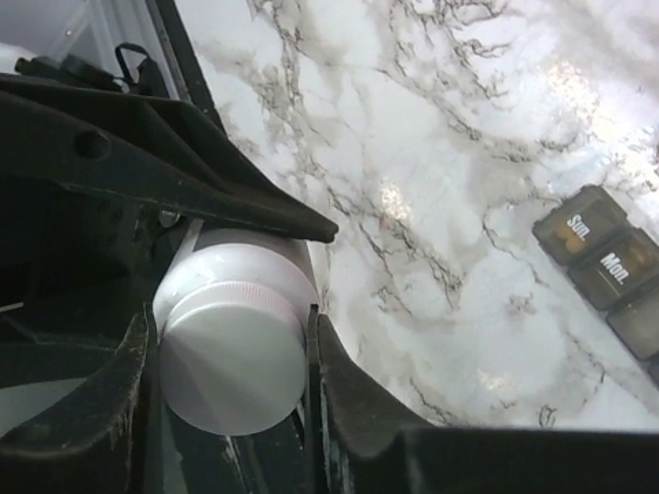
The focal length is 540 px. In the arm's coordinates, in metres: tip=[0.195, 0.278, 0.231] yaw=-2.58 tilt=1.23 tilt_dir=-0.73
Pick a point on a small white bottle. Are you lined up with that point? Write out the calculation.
Small white bottle: pixel (237, 292)
Going straight down, the gripper lands at: (492, 359)
Error right in the image ≈ 0.012 m (measured parallel to the ground, though from here the point appears left of the landing spot)
Error up in the image ≈ 0.006 m
Image right, in the arm's axes = (cos(yaw), sin(yaw)) = (cos(-2.58), sin(-2.58)) = (-0.846, -0.533)
Image up, in the arm's axes = (-sin(yaw), cos(yaw)) = (0.533, -0.846)
Move = error right × image right + error up × image up = 0.012 × (-0.846, -0.533) + 0.006 × (0.533, -0.846) = (-0.007, -0.011) m
Goal = tip + move = (0.195, 0.278) + (-0.007, -0.011) = (0.188, 0.267) m
Distance to move = √((-0.007)² + (-0.011)²) = 0.013 m
Lined up (within 0.02 m)? 0.013 < 0.02, so yes
